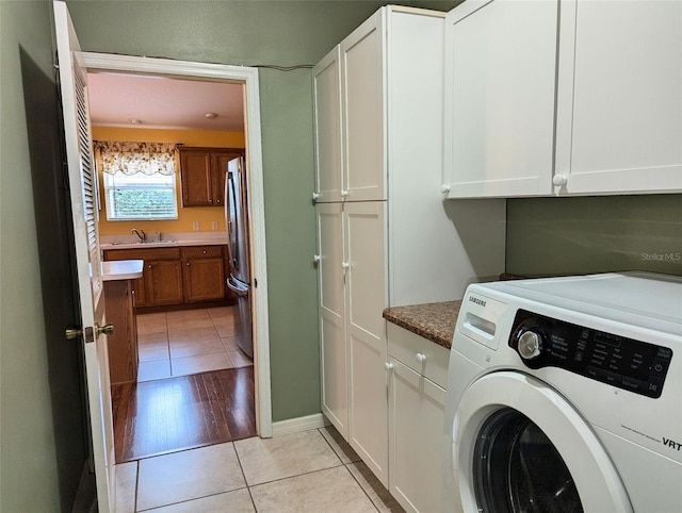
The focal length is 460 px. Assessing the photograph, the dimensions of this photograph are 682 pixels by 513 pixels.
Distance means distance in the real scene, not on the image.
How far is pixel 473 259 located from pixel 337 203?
73cm

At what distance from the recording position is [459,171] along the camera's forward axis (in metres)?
1.83

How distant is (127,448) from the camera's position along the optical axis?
262 cm

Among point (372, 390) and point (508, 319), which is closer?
point (508, 319)

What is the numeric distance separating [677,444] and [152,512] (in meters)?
2.12

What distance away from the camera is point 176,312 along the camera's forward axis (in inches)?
235

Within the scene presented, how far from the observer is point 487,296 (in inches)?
46.4

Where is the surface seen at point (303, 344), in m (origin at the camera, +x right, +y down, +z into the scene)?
(-0.22, 0.52, 2.74)

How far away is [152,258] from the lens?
5.77 metres

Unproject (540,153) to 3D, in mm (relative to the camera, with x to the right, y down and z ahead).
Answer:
(632, -325, 1462)

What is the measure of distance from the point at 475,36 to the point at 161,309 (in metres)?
5.41

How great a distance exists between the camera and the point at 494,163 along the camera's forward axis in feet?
5.45

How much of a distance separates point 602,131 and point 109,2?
2.21m

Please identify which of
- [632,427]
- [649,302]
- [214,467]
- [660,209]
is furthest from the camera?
[214,467]

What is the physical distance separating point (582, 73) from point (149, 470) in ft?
8.47

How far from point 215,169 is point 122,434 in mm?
4244

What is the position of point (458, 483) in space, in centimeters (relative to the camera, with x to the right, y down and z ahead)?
(31, 60, 122)

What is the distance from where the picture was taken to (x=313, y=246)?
2.69 m

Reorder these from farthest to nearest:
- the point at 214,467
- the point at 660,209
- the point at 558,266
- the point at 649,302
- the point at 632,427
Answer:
the point at 214,467, the point at 558,266, the point at 660,209, the point at 649,302, the point at 632,427

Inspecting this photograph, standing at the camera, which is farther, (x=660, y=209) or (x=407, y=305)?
(x=407, y=305)

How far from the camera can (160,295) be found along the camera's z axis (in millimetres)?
5875

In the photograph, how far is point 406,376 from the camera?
5.79 ft

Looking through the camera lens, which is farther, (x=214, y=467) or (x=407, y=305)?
(x=214, y=467)
